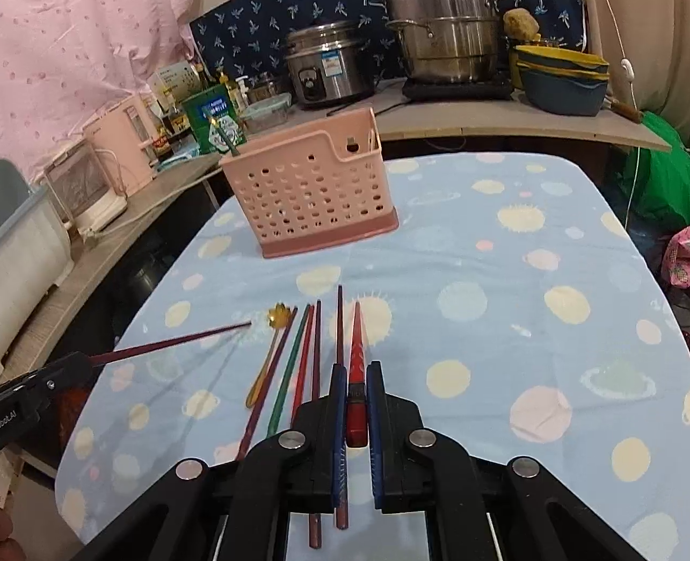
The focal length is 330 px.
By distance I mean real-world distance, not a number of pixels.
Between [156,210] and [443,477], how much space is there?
67.1cm

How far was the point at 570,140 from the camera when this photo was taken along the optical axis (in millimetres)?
550

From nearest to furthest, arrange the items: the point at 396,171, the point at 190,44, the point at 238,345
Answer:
the point at 238,345, the point at 396,171, the point at 190,44

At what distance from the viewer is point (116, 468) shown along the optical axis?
0.811 ft

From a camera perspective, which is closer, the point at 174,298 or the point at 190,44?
the point at 174,298

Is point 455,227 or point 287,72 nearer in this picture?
point 455,227

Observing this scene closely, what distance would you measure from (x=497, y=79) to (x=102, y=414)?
3.399ft

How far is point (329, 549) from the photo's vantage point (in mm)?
170

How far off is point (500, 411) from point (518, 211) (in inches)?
10.67

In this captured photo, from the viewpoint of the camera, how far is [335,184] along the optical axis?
0.371 m

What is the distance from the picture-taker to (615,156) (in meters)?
0.602

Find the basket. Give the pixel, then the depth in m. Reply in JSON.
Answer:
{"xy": [310, 195], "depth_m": 0.381}

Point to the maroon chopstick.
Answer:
[167,344]

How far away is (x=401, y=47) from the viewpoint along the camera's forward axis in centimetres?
69.4

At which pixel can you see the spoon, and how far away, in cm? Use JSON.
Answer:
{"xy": [269, 351], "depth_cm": 32.0}

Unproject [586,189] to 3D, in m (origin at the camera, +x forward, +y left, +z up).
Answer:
(0.384, -0.354, 0.139)

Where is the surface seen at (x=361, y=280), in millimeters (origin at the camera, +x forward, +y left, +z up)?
(354, -17, 0)

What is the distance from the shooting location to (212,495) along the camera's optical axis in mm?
60

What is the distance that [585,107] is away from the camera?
20.51 inches

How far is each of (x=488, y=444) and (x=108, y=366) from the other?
0.468m
